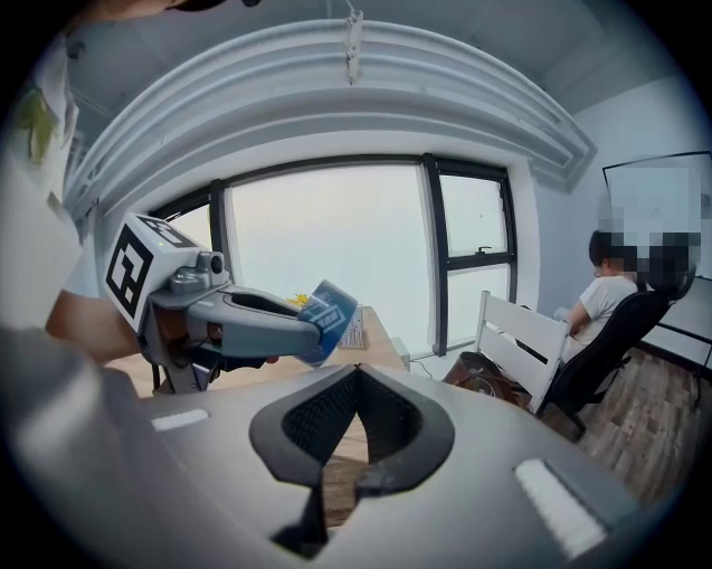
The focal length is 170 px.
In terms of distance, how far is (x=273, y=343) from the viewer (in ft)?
0.365

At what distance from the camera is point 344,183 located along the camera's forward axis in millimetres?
1138

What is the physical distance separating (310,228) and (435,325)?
1.275 metres

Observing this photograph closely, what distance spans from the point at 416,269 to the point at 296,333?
1291 millimetres

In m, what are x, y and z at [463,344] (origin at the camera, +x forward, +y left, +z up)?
(1.364, -0.994, -0.565)

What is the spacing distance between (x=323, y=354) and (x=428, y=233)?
1340 millimetres

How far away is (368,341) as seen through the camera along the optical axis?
53.8cm

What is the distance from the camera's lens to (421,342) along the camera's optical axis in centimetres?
139.8

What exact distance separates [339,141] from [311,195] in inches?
16.67

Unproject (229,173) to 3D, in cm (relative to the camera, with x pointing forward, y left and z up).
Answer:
(95.5, 95.4, 82.8)

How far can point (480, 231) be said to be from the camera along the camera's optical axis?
4.187ft

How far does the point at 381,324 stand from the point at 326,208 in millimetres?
926

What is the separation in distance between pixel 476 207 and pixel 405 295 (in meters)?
1.037

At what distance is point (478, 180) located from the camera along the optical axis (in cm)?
118.3

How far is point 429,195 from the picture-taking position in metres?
1.139

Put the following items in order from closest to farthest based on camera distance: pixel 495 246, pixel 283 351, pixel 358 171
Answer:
pixel 283 351 → pixel 358 171 → pixel 495 246

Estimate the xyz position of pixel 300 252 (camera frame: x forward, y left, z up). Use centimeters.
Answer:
(119.9, 41.3, 23.9)

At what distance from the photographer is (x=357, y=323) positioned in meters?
0.534

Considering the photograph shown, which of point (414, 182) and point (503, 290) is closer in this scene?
point (414, 182)

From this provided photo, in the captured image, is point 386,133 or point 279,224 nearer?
point 386,133

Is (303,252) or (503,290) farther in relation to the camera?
(503,290)

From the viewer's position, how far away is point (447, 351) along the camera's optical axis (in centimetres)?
136.1

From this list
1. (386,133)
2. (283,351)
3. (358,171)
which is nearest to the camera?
(283,351)
